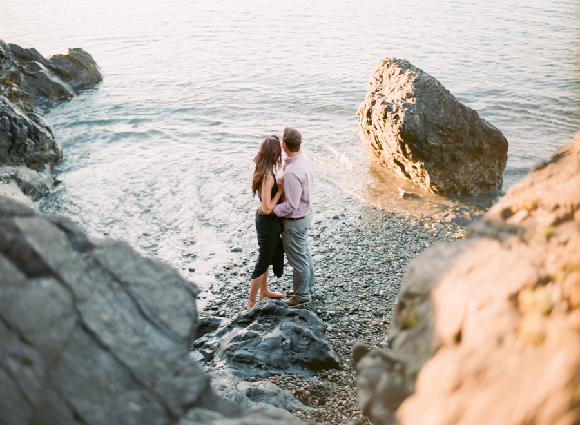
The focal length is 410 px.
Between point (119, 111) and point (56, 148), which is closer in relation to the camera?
point (56, 148)

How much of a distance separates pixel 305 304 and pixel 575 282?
5.13m

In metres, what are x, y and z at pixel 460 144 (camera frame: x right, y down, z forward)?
(4.42, -1.76, 10.58)

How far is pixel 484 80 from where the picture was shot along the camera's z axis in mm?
21938

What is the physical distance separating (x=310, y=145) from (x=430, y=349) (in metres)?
13.8

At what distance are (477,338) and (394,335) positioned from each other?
2.56 feet

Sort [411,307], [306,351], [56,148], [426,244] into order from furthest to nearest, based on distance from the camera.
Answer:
[56,148] > [426,244] > [306,351] > [411,307]

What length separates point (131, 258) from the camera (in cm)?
268

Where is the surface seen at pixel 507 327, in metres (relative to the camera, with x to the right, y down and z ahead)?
(1.16, 0.61, 2.17)

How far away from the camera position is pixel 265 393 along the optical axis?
4.51m

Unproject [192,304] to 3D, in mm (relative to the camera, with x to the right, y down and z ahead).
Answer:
(-641, 600, 2676)

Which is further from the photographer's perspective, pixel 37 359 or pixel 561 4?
pixel 561 4

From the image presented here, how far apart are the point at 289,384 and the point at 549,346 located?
362 centimetres

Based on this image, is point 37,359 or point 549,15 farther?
point 549,15

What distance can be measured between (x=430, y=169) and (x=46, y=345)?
1008 cm

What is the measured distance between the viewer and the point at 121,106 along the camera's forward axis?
20984 mm

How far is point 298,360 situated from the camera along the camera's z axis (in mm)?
5414

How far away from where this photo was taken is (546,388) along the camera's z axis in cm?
193

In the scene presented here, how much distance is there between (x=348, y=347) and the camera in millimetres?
5910

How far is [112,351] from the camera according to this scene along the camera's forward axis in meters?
2.24

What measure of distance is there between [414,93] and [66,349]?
402 inches

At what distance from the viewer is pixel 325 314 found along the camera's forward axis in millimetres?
6762

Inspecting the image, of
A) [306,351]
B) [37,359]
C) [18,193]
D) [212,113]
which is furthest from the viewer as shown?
[212,113]
